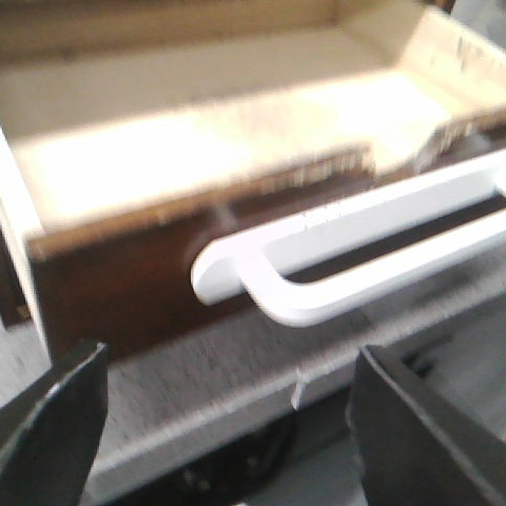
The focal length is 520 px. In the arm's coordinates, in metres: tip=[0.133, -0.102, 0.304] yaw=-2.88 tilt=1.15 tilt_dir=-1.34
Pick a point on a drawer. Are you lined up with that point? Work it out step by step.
Drawer: pixel (124, 136)
Spot straight below the gripper: below the picture
Error right in the picture ≈ -0.059 m
Error up in the picture ≈ 0.210 m
Picture right, in the arm's axes = (cos(yaw), sin(yaw)) = (cos(-2.88), sin(-2.88)) = (-0.966, -0.259)
Picture up, in the arm's axes = (-sin(yaw), cos(yaw)) = (0.259, -0.966)
Move = error right × picture right + error up × picture up = -0.059 × (-0.966, -0.259) + 0.210 × (0.259, -0.966) = (0.111, -0.188) m
New position = tip + move = (0.133, -0.102) + (0.111, -0.188) = (0.244, -0.290) m
Distance to move = √(0.111² + (-0.188)²) = 0.218 m
Lined up (within 0.02 m)? 0.218 ≥ 0.02, so no
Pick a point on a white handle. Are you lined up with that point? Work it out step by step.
White handle: pixel (251, 260)
Spot straight below the gripper: below the picture
Error right in the picture ≈ 0.012 m
Error up in the picture ≈ 0.075 m
Picture right, in the arm's axes = (cos(yaw), sin(yaw)) = (cos(-2.88), sin(-2.88)) = (-0.966, -0.259)
Picture up, in the arm's axes = (-sin(yaw), cos(yaw)) = (0.259, -0.966)
Move = error right × picture right + error up × picture up = 0.012 × (-0.966, -0.259) + 0.075 × (0.259, -0.966) = (0.008, -0.076) m
New position = tip + move = (0.133, -0.102) + (0.008, -0.076) = (0.141, -0.178) m
Distance to move = √(0.008² + (-0.076)²) = 0.076 m
Lined up (within 0.02 m)? 0.076 ≥ 0.02, so no
